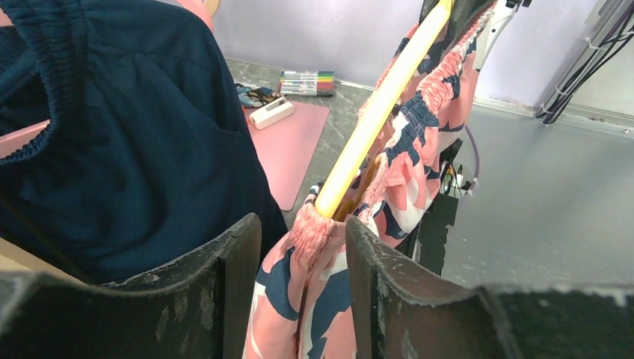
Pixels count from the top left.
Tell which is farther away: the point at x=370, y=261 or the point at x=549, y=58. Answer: the point at x=549, y=58
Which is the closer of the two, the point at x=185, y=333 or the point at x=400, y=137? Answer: the point at x=185, y=333
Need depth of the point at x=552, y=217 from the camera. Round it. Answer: 0.61 m
